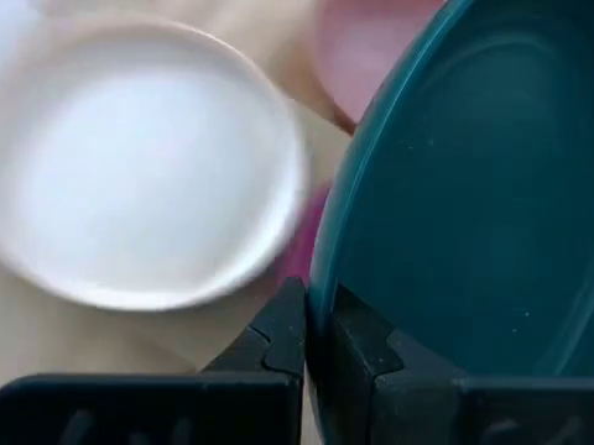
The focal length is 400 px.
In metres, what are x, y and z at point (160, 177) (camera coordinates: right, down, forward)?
(-0.084, -0.028, 0.241)

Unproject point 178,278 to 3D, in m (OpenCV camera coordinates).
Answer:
(-0.066, 0.031, 0.219)

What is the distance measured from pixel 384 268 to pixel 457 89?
55 millimetres

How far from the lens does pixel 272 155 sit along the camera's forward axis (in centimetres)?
25.7

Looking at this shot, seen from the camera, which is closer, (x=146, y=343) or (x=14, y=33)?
(x=146, y=343)

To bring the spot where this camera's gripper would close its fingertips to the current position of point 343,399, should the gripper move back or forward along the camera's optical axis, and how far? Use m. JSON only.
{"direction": "back", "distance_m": 0.035}

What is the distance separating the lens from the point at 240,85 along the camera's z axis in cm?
26.7

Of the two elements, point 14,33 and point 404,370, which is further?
point 14,33

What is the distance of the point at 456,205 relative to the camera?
0.421 ft

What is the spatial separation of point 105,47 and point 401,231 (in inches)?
9.15

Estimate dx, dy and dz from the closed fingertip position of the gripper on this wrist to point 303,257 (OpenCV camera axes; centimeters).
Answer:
(-0.1, 0.3, 14.6)

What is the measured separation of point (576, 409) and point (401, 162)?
0.08 meters

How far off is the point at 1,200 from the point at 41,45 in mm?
96

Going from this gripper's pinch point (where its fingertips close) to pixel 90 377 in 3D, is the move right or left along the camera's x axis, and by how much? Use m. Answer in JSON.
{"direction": "left", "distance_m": 0.023}

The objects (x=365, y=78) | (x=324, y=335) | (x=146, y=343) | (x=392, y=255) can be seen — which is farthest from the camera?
(x=365, y=78)

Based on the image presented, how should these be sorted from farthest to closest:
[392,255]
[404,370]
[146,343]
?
[146,343], [392,255], [404,370]

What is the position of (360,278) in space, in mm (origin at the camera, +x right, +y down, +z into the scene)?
(18, 16, 112)

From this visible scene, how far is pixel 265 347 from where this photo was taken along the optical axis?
65 mm

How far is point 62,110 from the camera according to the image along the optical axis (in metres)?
0.23

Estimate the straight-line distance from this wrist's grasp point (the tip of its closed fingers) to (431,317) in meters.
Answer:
0.05

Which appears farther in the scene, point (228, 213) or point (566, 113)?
point (228, 213)

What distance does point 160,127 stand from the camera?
251 millimetres

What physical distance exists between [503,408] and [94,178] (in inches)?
9.45

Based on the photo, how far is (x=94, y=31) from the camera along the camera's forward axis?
241 millimetres

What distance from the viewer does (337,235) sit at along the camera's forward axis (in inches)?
3.35

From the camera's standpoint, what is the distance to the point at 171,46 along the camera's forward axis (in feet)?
0.86

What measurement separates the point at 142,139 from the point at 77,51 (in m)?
0.07
